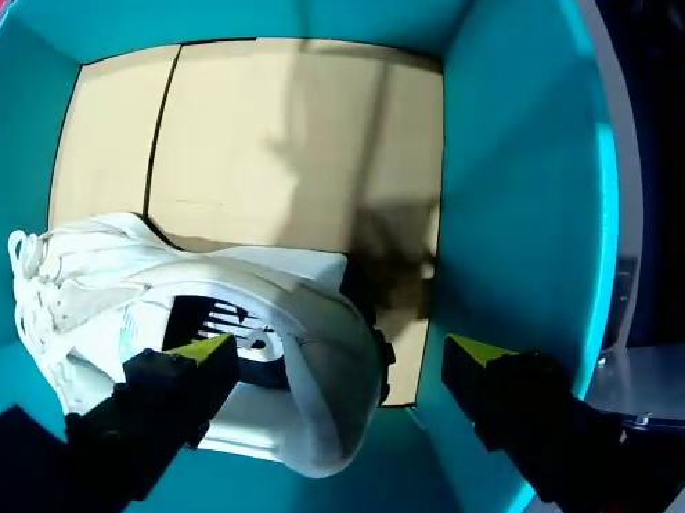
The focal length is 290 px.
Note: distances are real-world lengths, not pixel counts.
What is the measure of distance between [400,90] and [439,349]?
178mm

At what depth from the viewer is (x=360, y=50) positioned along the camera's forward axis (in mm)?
176

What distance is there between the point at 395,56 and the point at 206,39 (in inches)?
6.00

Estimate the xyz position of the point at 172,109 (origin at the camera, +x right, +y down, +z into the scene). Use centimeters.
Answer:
(-13.3, -10.9, 17.6)

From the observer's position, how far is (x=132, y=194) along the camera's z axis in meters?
0.180

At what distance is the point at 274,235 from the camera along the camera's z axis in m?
0.187

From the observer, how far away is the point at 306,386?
0.077 meters

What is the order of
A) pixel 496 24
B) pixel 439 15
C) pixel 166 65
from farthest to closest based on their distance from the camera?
pixel 166 65 → pixel 439 15 → pixel 496 24

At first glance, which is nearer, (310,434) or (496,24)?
(310,434)

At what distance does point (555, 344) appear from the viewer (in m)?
0.074

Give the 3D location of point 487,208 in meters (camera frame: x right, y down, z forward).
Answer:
(0.070, -0.022, 0.128)

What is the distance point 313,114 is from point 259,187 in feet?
0.202

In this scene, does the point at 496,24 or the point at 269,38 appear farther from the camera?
the point at 269,38

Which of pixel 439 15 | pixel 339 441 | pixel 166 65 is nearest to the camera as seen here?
pixel 339 441

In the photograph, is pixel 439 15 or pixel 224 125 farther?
pixel 224 125

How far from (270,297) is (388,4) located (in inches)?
7.17

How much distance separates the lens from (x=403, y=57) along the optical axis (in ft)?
0.583

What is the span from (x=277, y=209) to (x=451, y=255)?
0.113 m

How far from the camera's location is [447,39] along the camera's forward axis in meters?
0.155

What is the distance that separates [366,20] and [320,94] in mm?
64

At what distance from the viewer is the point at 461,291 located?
15.1 centimetres

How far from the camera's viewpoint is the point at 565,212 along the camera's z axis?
7.4 centimetres

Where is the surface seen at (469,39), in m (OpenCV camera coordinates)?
(0.078, -0.132, 0.130)
